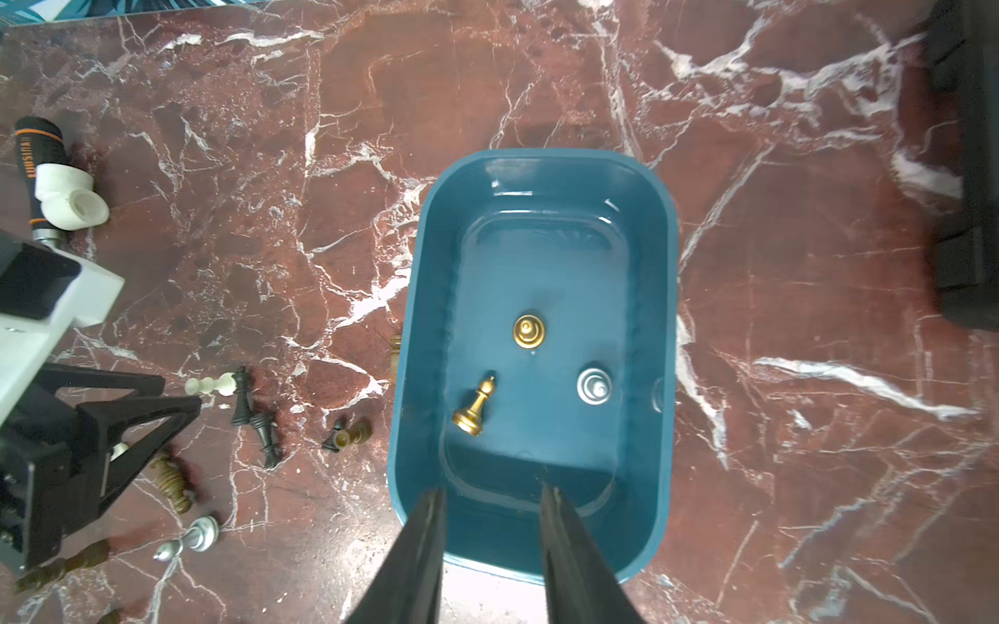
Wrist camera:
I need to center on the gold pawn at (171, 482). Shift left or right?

That's left.

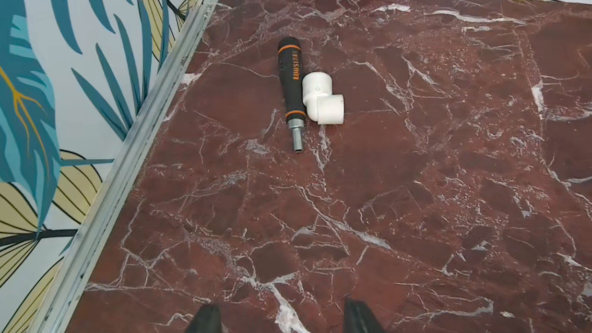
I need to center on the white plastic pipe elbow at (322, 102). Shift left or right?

That's right.

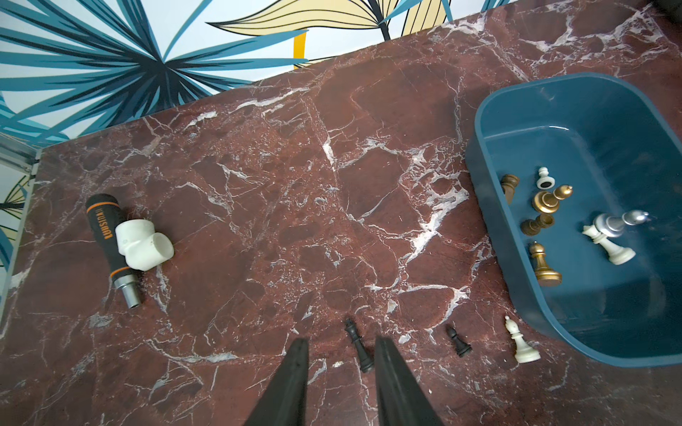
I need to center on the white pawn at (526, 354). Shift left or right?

That's right.

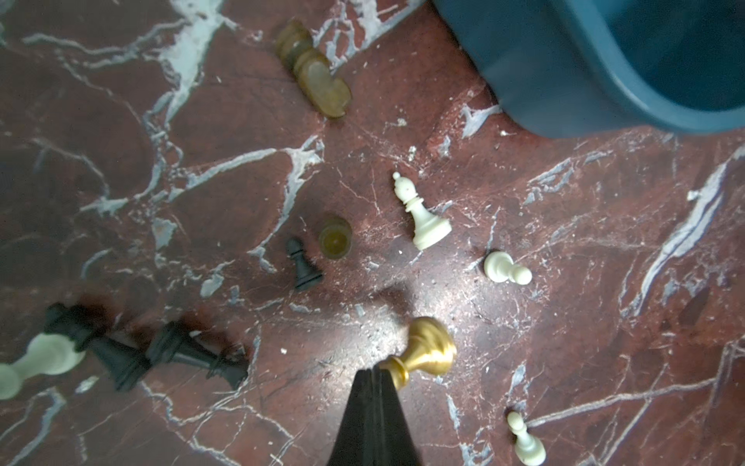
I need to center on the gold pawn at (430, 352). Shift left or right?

That's right.

